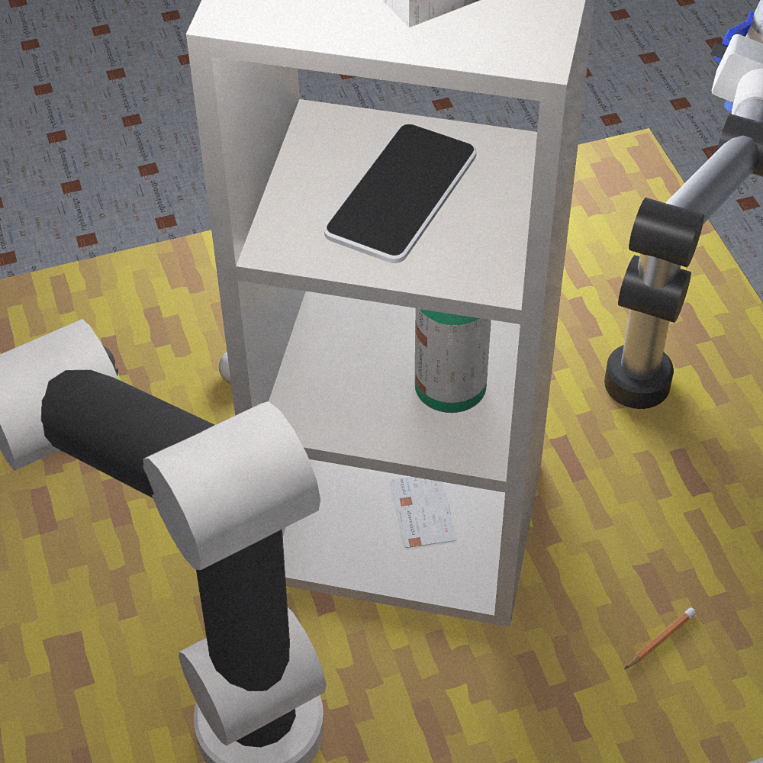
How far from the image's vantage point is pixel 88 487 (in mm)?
1672

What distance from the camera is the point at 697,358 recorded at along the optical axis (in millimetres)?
1778

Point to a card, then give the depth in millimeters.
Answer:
[423,511], 1628 millimeters

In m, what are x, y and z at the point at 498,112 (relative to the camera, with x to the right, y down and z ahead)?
(0.234, -0.538, 3.165)

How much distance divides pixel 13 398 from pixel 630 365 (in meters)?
0.73

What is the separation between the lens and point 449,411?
1.43 meters

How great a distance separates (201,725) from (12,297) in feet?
2.06

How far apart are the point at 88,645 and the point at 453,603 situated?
360 millimetres

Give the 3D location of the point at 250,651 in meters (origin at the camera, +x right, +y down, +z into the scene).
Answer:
(-0.108, 0.223, 1.304)

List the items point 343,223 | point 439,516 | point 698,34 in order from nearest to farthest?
point 343,223
point 439,516
point 698,34

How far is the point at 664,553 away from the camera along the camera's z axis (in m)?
1.61

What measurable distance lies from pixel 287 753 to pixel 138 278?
25.87 inches

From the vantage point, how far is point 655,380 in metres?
1.71

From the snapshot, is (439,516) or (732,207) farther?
(732,207)

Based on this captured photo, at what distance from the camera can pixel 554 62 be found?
3.432ft

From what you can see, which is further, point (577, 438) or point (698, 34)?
point (698, 34)

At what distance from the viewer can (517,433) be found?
4.336ft

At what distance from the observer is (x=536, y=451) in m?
1.50
